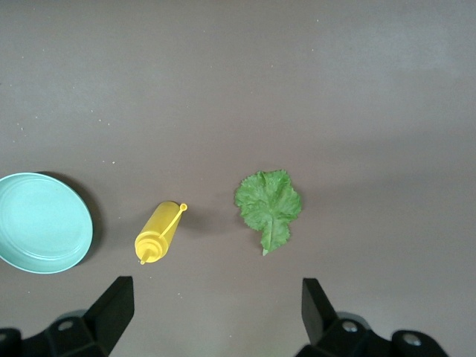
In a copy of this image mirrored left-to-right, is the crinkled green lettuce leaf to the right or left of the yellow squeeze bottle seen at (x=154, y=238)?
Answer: Left
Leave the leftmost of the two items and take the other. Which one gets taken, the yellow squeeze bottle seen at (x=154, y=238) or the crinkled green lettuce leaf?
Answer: The crinkled green lettuce leaf
